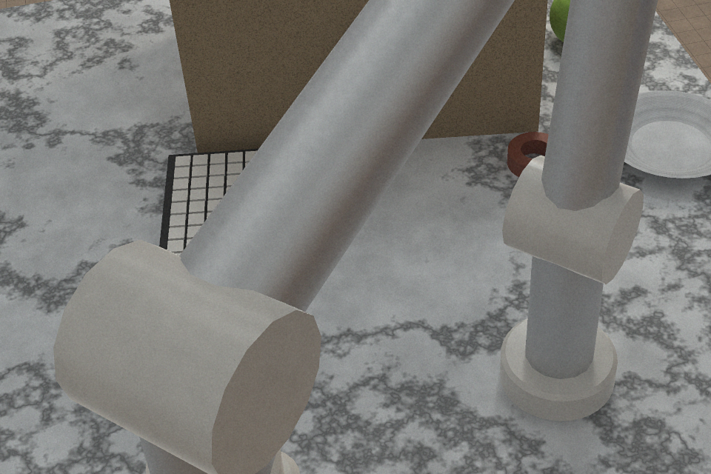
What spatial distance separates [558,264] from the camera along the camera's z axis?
918 millimetres

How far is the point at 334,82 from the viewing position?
53.8cm

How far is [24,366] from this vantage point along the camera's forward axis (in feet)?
3.617

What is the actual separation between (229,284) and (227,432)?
0.062m

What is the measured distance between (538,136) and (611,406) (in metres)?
0.355

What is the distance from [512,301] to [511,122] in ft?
0.840

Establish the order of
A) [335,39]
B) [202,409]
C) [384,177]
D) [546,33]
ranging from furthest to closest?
[546,33] → [335,39] → [384,177] → [202,409]

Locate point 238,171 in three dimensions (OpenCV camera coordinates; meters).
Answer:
(-0.125, -0.070, 1.265)

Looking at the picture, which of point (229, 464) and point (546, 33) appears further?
point (546, 33)

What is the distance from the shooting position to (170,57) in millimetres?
1455

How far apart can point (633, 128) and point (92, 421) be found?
658 mm

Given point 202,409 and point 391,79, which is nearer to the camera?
point 202,409

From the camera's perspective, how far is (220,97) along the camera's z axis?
1.264 meters

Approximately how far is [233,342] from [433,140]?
0.874m

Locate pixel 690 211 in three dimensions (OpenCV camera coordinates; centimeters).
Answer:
(34.3, -2.6, 120.9)

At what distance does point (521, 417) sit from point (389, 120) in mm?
554

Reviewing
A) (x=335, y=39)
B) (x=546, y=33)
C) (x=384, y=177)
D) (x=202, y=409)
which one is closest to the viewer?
(x=202, y=409)

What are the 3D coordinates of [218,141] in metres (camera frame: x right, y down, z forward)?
(-0.152, -0.105, 1.306)

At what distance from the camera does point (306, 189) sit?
0.512 metres

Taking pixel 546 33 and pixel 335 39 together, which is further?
pixel 546 33

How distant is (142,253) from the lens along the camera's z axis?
50.5 centimetres

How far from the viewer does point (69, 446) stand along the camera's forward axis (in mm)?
1033

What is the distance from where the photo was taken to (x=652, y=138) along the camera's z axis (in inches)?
50.74
